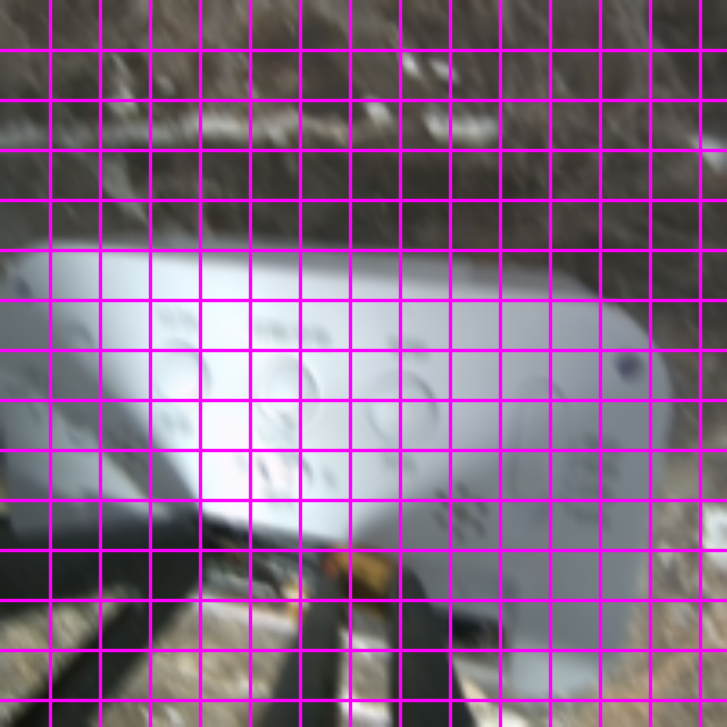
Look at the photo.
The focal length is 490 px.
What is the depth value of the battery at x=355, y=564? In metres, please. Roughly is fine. 0.10
